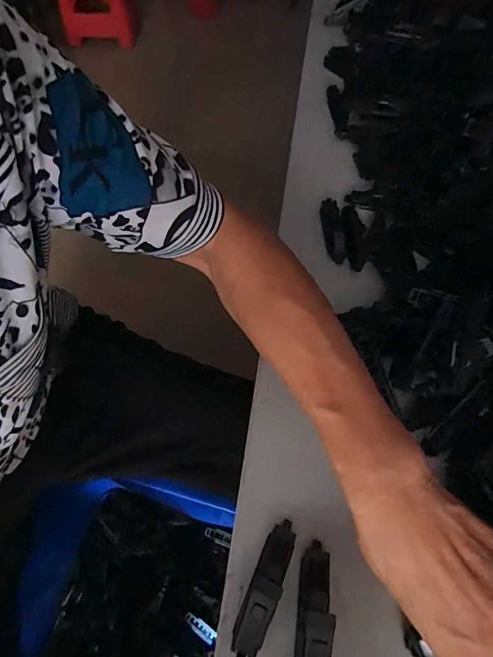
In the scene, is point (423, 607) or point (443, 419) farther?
point (443, 419)

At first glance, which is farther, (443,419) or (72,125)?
(443,419)

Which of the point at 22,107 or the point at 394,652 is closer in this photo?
the point at 22,107

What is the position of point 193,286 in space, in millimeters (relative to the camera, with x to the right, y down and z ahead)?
(-103, -82, 761)

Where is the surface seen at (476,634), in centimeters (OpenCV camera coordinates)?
(10.8, 14.4, 19.1)

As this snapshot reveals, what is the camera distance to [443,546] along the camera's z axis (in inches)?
7.90

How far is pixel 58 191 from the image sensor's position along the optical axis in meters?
0.22

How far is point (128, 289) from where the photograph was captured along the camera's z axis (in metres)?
0.77

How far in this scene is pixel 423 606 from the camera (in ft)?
0.66

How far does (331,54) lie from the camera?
56.7cm

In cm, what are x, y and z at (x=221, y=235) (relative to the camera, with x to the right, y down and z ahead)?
(-1.8, -6.7, 27.9)

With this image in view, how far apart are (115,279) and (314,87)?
0.48 m

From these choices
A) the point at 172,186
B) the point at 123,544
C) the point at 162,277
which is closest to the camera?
the point at 172,186

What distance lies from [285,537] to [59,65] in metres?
0.31

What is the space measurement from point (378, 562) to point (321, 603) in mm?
68

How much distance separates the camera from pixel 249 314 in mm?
282

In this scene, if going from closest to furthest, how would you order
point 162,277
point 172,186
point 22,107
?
point 22,107 → point 172,186 → point 162,277

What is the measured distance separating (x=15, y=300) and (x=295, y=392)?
17.9 cm

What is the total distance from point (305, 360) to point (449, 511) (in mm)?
108

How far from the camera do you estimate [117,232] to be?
25.4 cm

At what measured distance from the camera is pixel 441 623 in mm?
197

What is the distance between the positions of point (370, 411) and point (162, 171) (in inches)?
7.54

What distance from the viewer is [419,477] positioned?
21.2 cm
